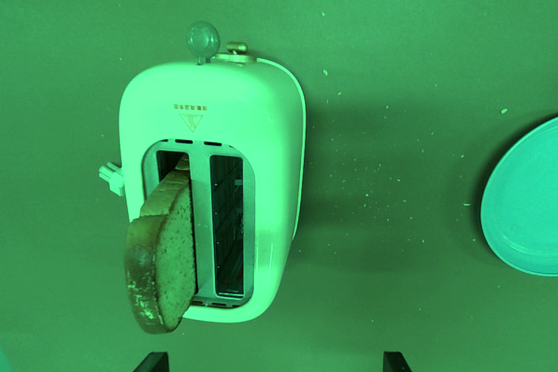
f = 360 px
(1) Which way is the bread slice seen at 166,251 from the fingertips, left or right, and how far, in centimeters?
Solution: left by 8.0 centimeters
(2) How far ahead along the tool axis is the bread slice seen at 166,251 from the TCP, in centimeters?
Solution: 8.4 centimeters
